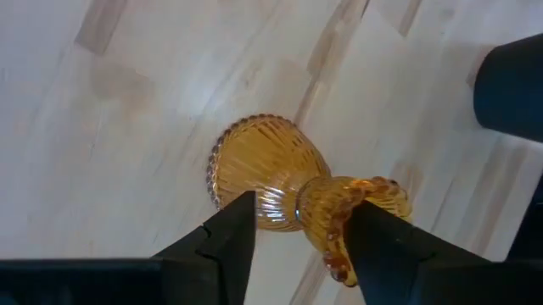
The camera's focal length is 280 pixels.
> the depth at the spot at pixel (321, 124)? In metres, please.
0.186 meters
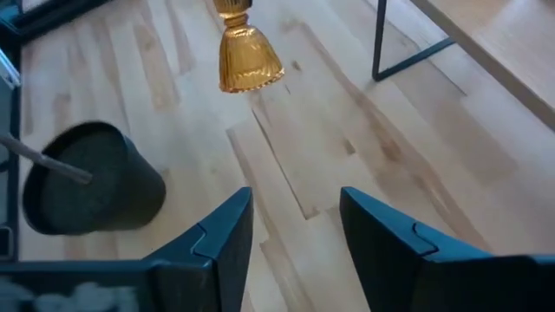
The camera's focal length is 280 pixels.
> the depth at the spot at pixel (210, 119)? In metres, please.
0.389 meters
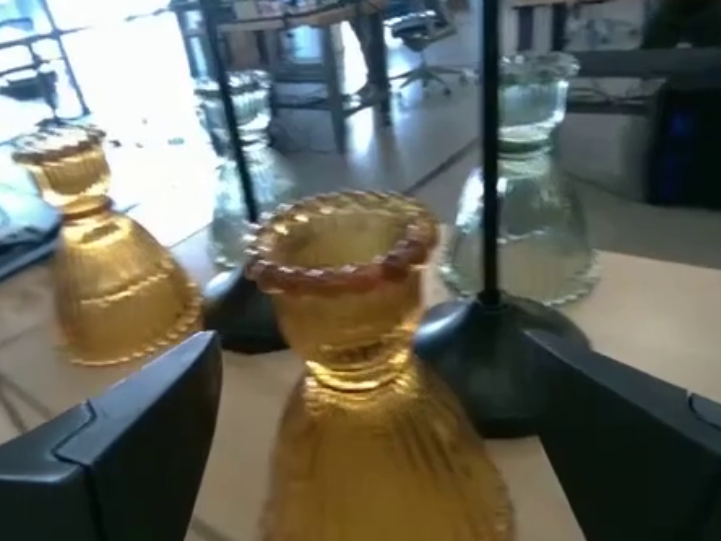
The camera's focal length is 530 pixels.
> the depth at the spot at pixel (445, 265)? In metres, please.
0.226 meters
